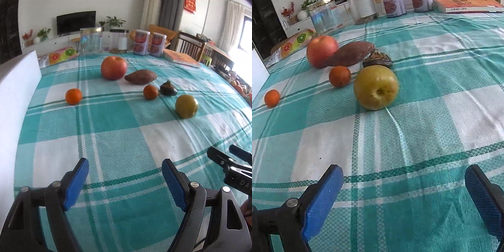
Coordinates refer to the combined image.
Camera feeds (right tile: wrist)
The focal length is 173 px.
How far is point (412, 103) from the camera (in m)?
0.190
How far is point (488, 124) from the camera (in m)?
0.153
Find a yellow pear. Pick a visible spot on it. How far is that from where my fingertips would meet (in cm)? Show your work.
Where the fingertips would meet: at (404, 167), depth ≈ 12.9 cm
Yellow pear: at (376, 88), depth ≈ 16.7 cm
Forward = object depth - fingertip depth = 16.7 - 12.9 = 3.8 cm
Right of the fingertips ≈ -2.7 cm
Down from the fingertips ≈ -6.8 cm
Total distance = √(forward² + right² + down²) = √(3.8² + (-2.7)² + (-6.8)²) = 8.2 cm
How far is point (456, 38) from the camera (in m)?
0.283
